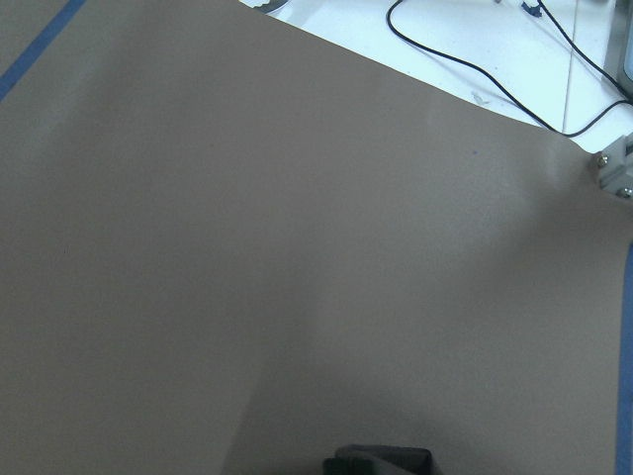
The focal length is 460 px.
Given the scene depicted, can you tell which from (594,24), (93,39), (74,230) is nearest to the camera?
(74,230)

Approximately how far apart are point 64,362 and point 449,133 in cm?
26.7

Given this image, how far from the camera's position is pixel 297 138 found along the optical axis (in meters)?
0.289

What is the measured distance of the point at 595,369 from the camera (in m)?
0.269

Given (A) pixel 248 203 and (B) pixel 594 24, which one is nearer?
(A) pixel 248 203

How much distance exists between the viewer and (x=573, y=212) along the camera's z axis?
31.1 centimetres

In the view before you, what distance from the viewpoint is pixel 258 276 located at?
0.819ft

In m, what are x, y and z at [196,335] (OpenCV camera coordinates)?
(-0.061, 0.048, 0.231)

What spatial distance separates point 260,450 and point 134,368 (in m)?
0.072

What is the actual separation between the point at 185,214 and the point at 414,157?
15.0 centimetres

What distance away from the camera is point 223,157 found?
0.273m

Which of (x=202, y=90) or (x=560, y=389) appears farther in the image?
(x=202, y=90)

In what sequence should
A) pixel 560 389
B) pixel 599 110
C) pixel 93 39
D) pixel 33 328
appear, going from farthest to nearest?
pixel 599 110 → pixel 93 39 → pixel 560 389 → pixel 33 328

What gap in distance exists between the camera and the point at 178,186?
0.261m

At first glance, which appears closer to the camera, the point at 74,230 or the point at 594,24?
the point at 74,230

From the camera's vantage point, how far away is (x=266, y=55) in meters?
0.310

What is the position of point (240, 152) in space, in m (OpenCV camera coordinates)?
(-0.046, -0.053, 0.277)

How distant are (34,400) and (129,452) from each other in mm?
49

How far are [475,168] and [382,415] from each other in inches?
6.79

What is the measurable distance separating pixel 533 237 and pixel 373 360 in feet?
0.455

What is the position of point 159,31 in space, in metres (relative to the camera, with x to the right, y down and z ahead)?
(-0.103, -0.136, 0.300)

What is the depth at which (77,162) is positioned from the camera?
254 millimetres

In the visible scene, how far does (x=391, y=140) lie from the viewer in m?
0.304
